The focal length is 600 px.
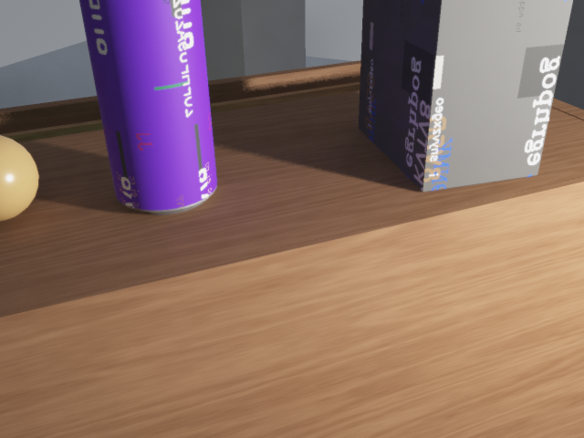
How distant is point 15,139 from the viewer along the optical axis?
19.51 inches

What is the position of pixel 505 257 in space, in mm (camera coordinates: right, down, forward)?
(117, 21, 326)

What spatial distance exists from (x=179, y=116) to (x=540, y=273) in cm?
22.1

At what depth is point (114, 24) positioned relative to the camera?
0.816 feet

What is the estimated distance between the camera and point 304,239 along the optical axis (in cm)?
27.5

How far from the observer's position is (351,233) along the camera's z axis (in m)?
0.28

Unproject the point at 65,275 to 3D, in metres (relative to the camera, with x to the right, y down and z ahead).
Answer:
(-0.097, 0.024, 0.254)

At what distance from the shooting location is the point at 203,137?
0.948 feet

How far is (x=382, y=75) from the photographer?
1.121 feet

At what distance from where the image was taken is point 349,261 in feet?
0.93

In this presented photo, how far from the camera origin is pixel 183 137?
27.9cm

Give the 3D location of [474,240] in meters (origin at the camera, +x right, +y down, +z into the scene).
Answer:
(0.094, 0.011, 0.310)

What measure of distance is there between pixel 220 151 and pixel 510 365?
225 millimetres

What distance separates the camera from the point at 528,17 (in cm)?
28.1

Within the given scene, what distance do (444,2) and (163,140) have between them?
0.464ft
